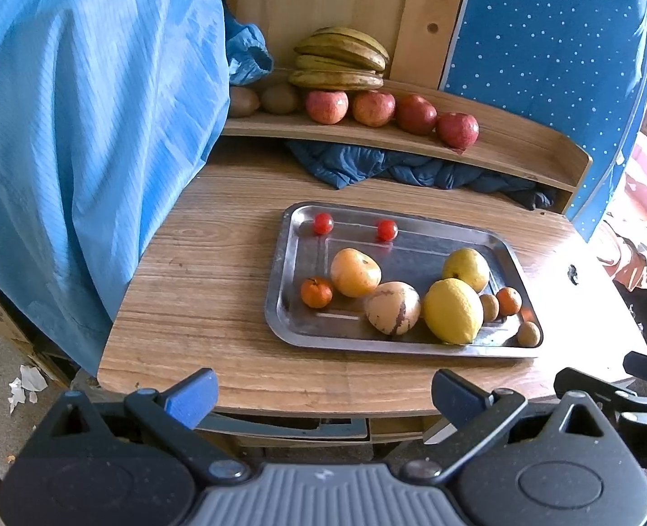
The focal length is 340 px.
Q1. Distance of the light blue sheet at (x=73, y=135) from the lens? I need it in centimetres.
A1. It's roughly 23.9cm from the lens.

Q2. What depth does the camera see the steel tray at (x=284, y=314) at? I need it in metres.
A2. Roughly 0.298m.

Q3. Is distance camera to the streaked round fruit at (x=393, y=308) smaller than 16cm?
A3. No

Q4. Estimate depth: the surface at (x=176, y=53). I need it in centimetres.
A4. Depth: 33.6cm.

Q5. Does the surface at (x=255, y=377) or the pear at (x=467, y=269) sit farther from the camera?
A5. The pear at (x=467, y=269) is deeper.

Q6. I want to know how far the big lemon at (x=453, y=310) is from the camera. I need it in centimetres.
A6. It's about 27.3cm away.

